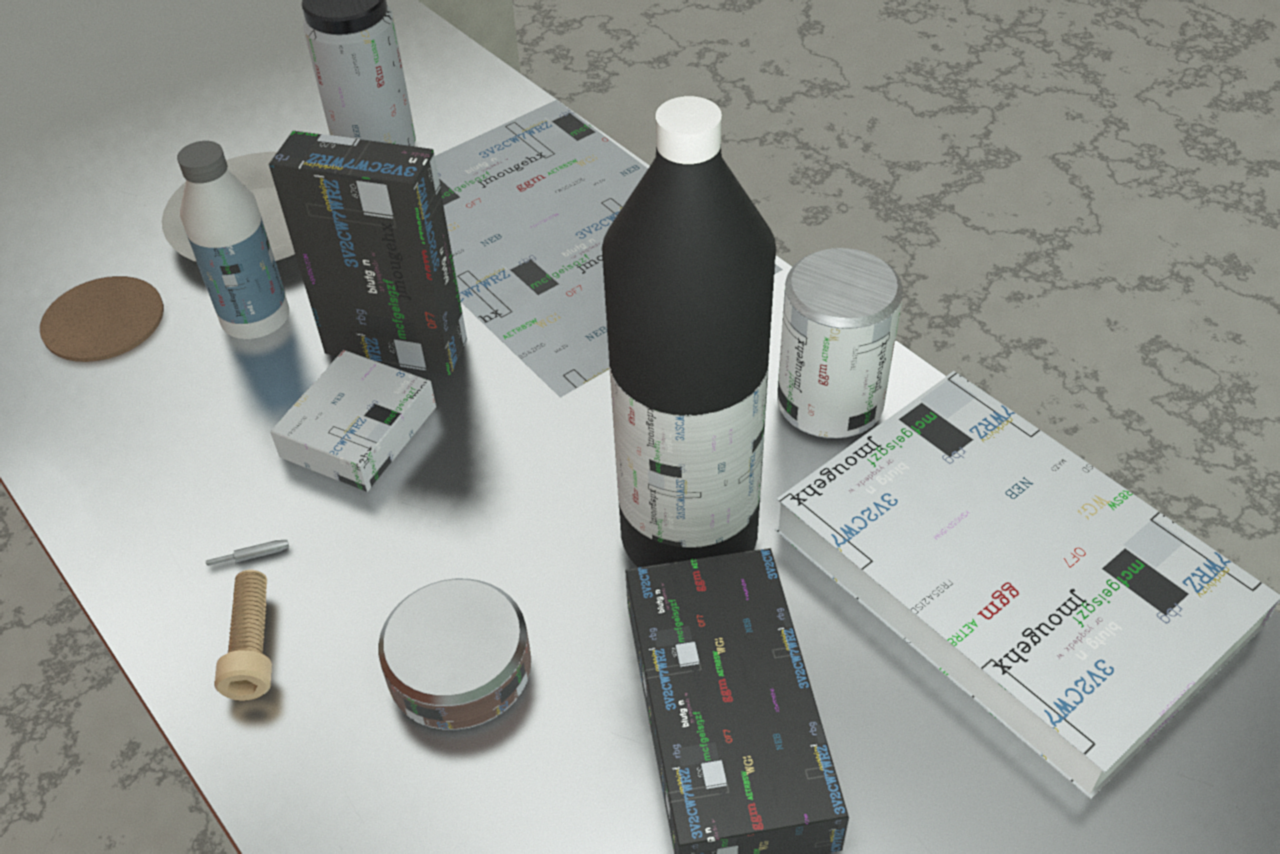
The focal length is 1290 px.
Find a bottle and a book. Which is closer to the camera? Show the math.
Bottle: at (688, 347), depth: about 64.2 cm
Book: at (1026, 576), depth: about 75.4 cm
Compare the depths: 64.2 < 75.4
Closer: bottle
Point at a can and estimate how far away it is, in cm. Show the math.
Pixel: (837, 341)
Opposite edges: (819, 436), (850, 249)
Span in the image = sqrt((850 - 819)^2 + (436 - 249)^2) = 190 px
Physical span: about 12.6 cm
Distance = focal length * physical span / span in the image = 1290 * 12.6 / 190 = 85.5 cm
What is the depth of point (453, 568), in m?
0.809
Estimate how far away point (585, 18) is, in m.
2.998
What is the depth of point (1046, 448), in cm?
81.9
